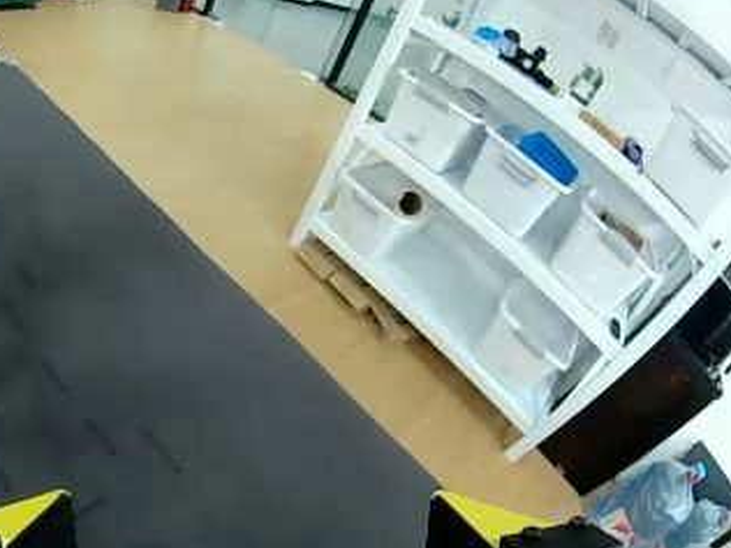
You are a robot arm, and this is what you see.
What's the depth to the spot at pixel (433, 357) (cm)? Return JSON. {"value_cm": 172.9}
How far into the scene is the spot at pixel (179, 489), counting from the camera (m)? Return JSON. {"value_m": 0.311}
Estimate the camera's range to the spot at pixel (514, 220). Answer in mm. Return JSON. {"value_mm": 1359}
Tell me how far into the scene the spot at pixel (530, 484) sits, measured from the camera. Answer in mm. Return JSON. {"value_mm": 1502}
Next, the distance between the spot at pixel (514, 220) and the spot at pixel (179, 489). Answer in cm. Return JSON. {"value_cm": 123.0}
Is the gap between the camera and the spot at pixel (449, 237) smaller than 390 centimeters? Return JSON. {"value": true}
